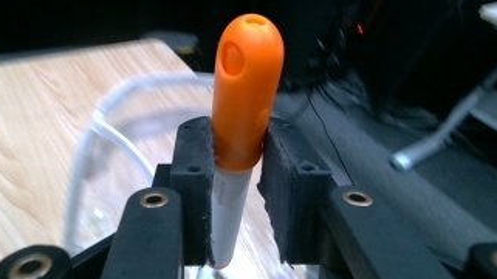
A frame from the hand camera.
the orange cap near (x=251, y=47) width, estimated - 16 mm.
the orange cap near (x=251, y=47) z-depth - 82 mm.
